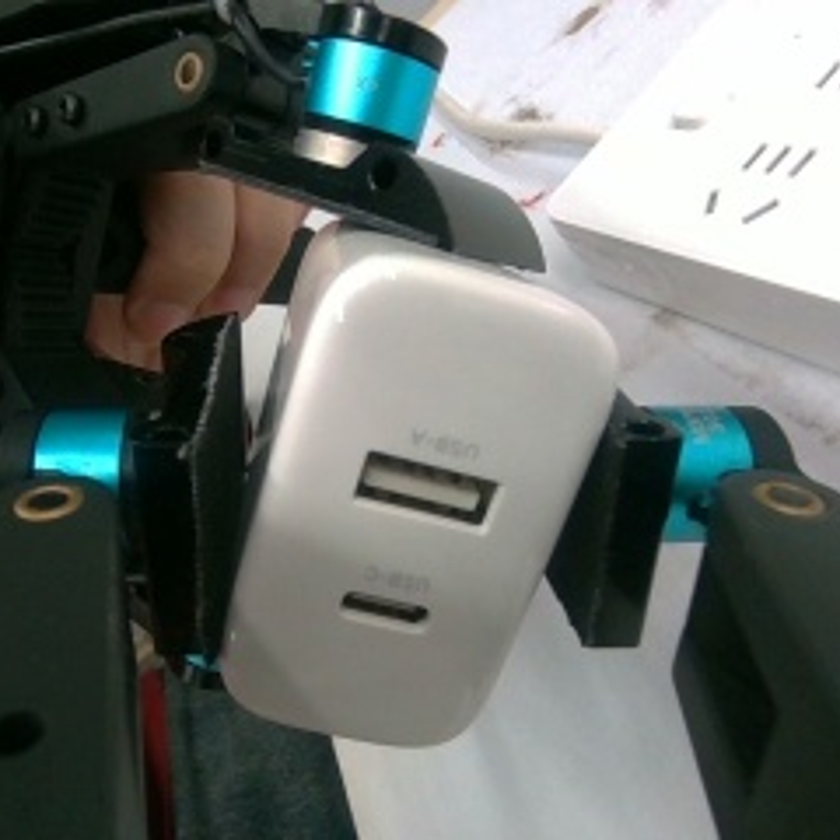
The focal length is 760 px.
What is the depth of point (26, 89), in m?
0.13
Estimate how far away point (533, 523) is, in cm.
8.3
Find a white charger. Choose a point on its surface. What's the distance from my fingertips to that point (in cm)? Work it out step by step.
Where the fingertips would meet: pixel (374, 463), depth ≈ 11.2 cm
White charger: pixel (442, 390), depth ≈ 7.9 cm
Forward = object depth - fingertip depth = 7.9 - 11.2 = -3.3 cm
Right of the fingertips ≈ 0.5 cm
Down from the fingertips ≈ -1.0 cm
Straight-line distance = √(forward² + right² + down²) = √((-3.3)² + 0.5² + (-1.0)²) = 3.5 cm
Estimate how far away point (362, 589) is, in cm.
8.6
